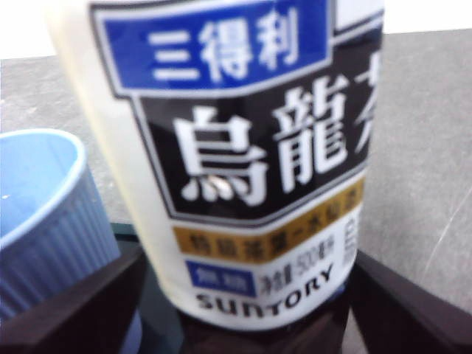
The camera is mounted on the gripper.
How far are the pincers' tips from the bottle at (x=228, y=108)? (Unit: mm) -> Around 85 millimetres, I'd say.
